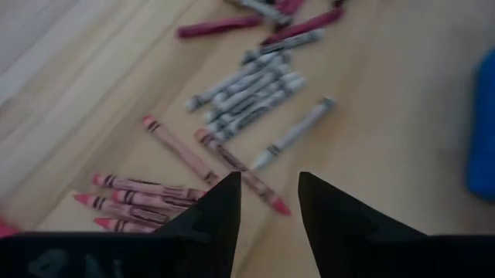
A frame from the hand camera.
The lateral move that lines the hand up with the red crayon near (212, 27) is 0.04 metres to the left.
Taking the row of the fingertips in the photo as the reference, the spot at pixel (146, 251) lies below it.
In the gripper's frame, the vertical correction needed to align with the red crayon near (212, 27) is 0.08 metres up.
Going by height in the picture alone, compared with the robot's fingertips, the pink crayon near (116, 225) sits lower.
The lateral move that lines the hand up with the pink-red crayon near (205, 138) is 0.04 metres to the left.
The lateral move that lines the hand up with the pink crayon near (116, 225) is 0.10 metres to the left.
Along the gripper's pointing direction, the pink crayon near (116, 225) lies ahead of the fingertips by 0.05 metres.
